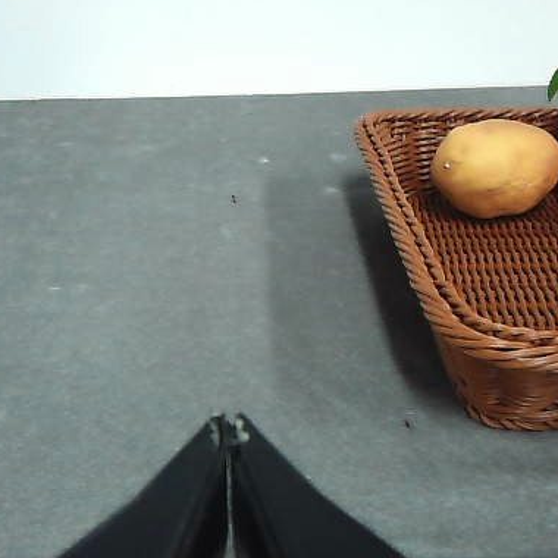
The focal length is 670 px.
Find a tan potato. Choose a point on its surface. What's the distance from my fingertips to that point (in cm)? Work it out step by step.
Where the fingertips would meet: pixel (227, 436), depth: about 13.3 cm
Tan potato: pixel (497, 168), depth: about 40.5 cm
Forward = object depth - fingertip depth = 40.5 - 13.3 = 27.2 cm
Right of the fingertips: about 16.2 cm
Down from the fingertips: about -10.8 cm
Straight-line distance = sqrt(forward^2 + right^2 + down^2) = sqrt(27.2^2 + 16.2^2 + (-10.8)^2) = 33.5 cm
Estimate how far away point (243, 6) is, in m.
0.693
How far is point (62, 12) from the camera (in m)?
0.688
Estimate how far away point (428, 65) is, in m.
0.736
